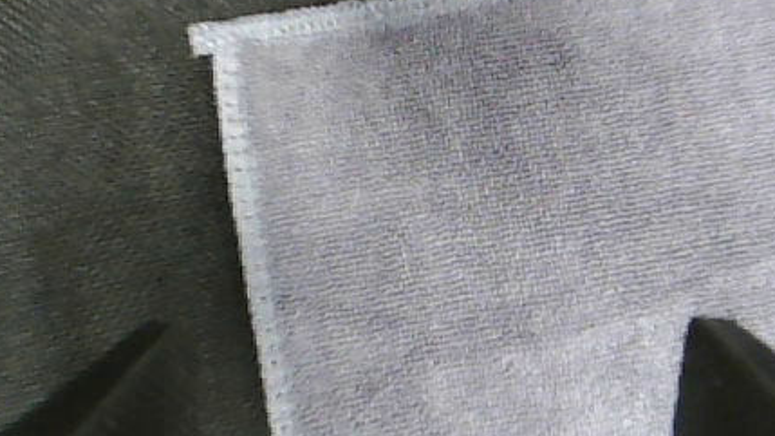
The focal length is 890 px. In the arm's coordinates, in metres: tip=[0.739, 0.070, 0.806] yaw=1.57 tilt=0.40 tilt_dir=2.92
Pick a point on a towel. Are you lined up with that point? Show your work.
Towel: at (584, 299)
Going straight down, the gripper lands at: (395, 305)
Error right in the image ≈ 0.041 m
Error up in the image ≈ 0.001 m
Image right, in the arm's axes = (cos(yaw), sin(yaw)) = (cos(1.57), sin(1.57)) = (0.001, 1.000)
Image up, in the arm's axes = (-sin(yaw), cos(yaw)) = (-1.000, 0.001)
Move = error right · image right + error up · image up = 0.041 · (0.001, 1.000) + 0.001 · (-1.000, 0.001) = (-0.001, 0.041) m
New position = tip + move = (0.739, 0.070) + (-0.001, 0.041) = (0.738, 0.111) m
Length of the move = √((-0.001)² + 0.041²) = 0.041 m
Lined up (within 0.02 m)? 0.041 ≥ 0.02, so no
